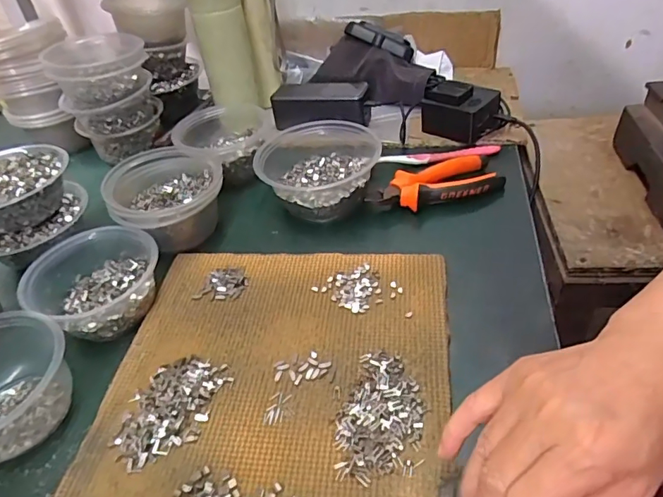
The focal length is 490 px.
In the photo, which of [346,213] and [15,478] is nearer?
[15,478]

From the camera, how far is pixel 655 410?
0.749 feet

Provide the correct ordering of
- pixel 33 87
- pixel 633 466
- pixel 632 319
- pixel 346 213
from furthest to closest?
pixel 33 87
pixel 346 213
pixel 632 319
pixel 633 466

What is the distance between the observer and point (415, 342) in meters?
0.388

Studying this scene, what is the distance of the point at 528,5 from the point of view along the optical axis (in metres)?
0.691

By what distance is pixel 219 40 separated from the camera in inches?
23.73

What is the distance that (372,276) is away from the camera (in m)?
0.445

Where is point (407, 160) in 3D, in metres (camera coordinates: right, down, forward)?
(0.092, -0.106, 0.583)

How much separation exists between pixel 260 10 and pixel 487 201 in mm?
394

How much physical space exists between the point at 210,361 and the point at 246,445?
81mm

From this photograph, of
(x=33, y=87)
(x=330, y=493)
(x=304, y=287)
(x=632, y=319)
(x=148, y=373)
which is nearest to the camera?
(x=632, y=319)

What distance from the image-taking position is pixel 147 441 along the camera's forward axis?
350 millimetres

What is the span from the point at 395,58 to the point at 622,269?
416mm

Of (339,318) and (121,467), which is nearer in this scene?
(121,467)

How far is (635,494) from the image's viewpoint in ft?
0.751

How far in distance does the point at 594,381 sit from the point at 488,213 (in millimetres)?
295

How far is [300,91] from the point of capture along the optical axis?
658 millimetres

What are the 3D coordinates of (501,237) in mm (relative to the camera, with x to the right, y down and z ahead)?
(171, -11, 483)

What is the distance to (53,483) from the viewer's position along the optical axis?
35.2 cm

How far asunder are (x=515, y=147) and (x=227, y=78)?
36.9 cm

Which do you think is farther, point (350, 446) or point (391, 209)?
point (391, 209)

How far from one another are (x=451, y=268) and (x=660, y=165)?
0.244 metres

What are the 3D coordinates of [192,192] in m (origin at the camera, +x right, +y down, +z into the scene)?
(-0.147, -0.060, 0.522)
